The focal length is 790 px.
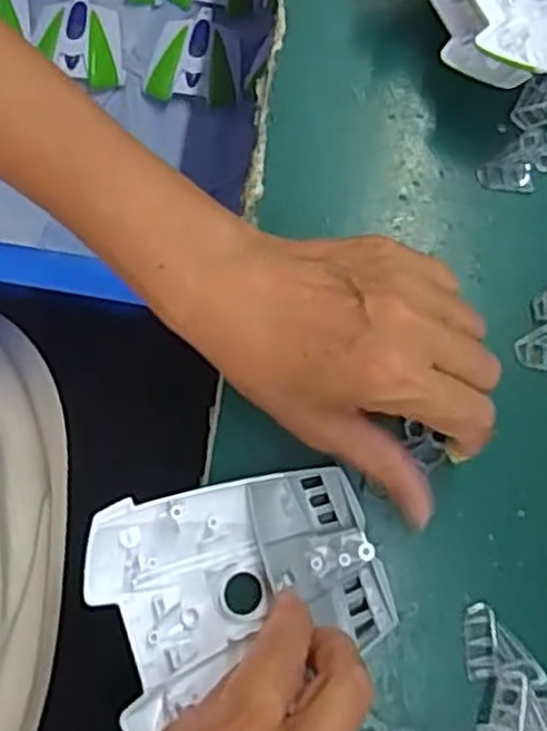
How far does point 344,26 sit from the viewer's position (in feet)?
1.227

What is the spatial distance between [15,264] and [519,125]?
26.9 cm

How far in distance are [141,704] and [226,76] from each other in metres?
0.576

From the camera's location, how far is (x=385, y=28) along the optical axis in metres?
0.375

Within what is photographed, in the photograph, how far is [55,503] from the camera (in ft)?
1.505

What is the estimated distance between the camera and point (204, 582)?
13.62 inches

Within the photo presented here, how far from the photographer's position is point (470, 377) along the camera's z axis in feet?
1.009

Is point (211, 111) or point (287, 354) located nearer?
point (287, 354)

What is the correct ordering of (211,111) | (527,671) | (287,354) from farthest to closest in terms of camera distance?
(211,111), (527,671), (287,354)

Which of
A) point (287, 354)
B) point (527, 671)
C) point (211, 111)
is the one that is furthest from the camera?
point (211, 111)

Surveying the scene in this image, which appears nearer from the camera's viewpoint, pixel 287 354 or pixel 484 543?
pixel 287 354

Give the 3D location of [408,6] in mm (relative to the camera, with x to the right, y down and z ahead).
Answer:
(70, -184, 374)

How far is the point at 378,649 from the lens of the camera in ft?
1.165

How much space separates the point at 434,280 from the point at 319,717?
157 millimetres

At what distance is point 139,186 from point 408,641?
0.217 metres

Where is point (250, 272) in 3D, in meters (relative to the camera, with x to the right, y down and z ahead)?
(-0.009, -0.038, 0.305)

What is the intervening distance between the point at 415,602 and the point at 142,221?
7.66 inches

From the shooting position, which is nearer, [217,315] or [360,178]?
[217,315]

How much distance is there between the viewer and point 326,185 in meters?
0.370

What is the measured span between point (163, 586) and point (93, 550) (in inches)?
1.29

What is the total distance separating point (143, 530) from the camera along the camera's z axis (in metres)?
0.339

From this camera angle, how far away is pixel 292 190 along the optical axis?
0.369 meters

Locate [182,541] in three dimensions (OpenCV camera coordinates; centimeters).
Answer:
(-3.6, 6.7, 34.4)
